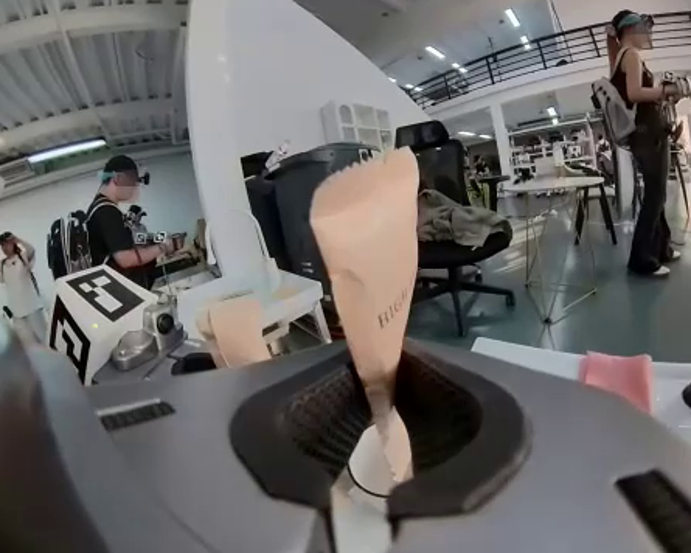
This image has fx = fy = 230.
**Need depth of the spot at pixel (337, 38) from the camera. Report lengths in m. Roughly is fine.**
about 2.24 meters

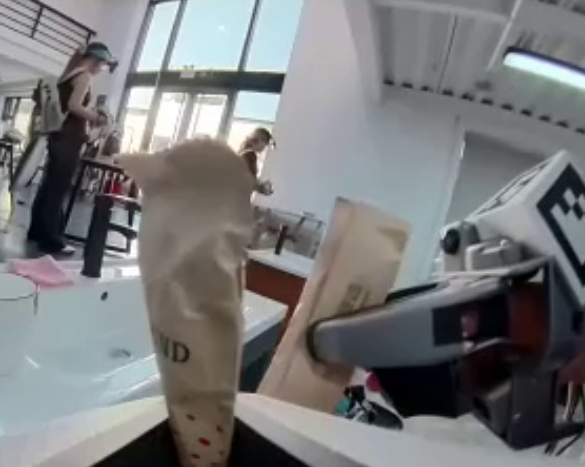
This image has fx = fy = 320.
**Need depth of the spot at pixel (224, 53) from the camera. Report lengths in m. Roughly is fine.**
about 4.65 meters

